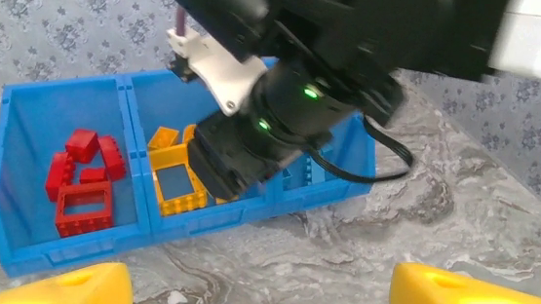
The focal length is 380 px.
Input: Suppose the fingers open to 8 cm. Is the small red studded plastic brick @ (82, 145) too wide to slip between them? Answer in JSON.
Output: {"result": false}
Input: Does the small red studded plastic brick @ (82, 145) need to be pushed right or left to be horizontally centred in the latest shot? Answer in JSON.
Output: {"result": "right"}
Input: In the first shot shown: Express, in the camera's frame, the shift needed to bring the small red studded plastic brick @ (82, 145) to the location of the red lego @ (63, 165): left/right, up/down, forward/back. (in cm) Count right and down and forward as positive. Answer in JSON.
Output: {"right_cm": -1.6, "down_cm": 2.6, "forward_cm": -2.4}
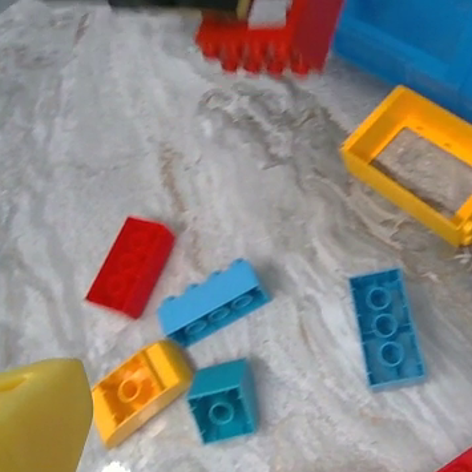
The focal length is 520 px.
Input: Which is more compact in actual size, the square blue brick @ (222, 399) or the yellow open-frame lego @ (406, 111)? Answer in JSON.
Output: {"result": "square blue brick"}
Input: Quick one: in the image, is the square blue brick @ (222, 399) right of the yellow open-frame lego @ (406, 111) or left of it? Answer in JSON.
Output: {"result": "left"}
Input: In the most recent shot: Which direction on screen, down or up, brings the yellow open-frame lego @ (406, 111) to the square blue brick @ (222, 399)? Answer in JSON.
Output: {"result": "down"}
